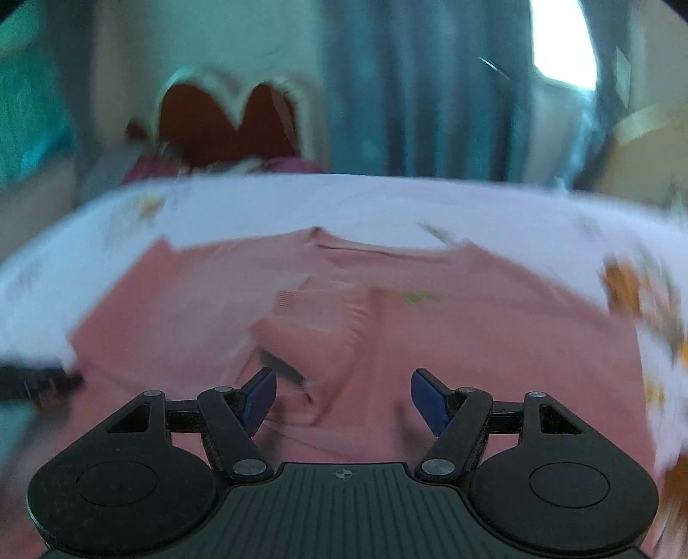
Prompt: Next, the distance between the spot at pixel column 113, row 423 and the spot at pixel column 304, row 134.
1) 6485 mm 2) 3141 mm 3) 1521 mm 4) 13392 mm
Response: 3

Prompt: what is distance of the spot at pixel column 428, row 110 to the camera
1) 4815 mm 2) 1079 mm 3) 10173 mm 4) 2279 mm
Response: 2

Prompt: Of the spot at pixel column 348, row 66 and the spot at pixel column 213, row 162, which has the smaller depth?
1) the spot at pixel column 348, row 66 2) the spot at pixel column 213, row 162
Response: 1

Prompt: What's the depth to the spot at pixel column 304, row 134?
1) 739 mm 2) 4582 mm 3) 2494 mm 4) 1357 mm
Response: 4

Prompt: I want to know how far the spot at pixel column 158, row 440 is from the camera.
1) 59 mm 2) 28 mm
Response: 1

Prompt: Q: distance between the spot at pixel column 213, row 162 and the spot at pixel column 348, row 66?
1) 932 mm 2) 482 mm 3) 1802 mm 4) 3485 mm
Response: 1

